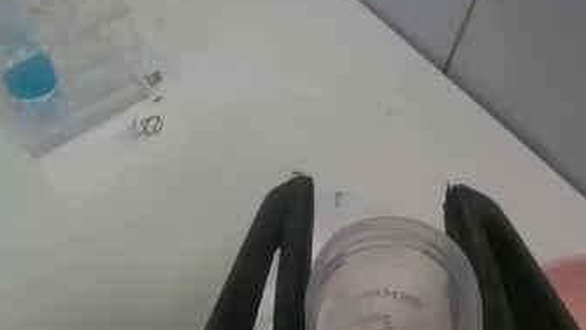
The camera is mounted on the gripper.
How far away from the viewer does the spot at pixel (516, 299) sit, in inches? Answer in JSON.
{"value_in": 3.4}
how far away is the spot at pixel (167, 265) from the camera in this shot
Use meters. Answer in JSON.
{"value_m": 0.324}
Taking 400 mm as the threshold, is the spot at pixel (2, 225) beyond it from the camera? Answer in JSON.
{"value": false}
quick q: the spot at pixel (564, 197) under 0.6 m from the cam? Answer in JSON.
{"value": true}
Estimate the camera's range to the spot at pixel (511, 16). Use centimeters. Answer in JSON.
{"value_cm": 35.4}
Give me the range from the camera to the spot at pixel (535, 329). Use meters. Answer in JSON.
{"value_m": 0.082}
